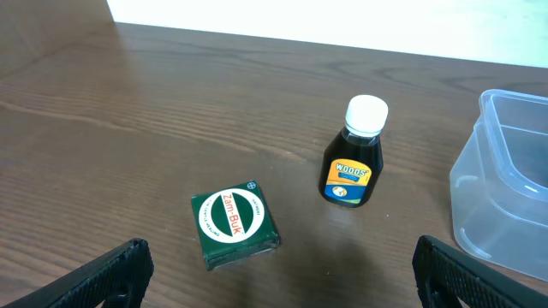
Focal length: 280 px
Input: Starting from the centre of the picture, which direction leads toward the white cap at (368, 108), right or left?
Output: right
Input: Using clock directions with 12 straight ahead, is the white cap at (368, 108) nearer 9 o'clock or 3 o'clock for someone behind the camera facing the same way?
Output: 3 o'clock
